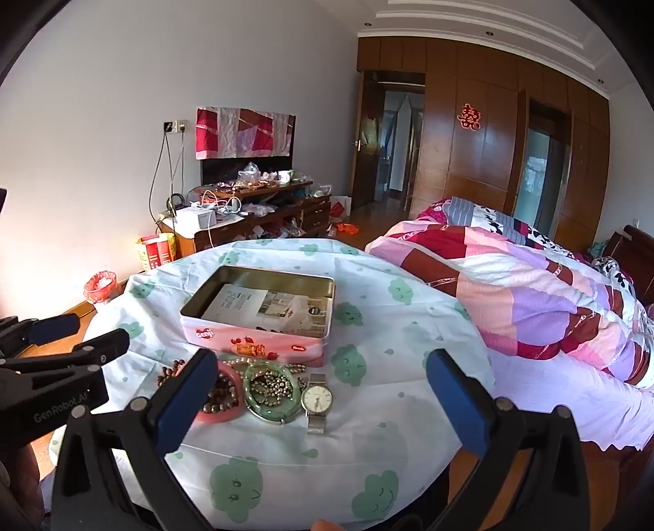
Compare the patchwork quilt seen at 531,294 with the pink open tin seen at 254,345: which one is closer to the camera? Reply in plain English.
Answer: Should be the pink open tin.
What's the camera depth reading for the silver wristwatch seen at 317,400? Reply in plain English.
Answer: That's 9.0 inches.
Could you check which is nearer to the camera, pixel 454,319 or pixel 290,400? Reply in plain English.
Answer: Pixel 290,400 is nearer.
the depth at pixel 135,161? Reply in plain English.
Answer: Approximately 42.3 inches.
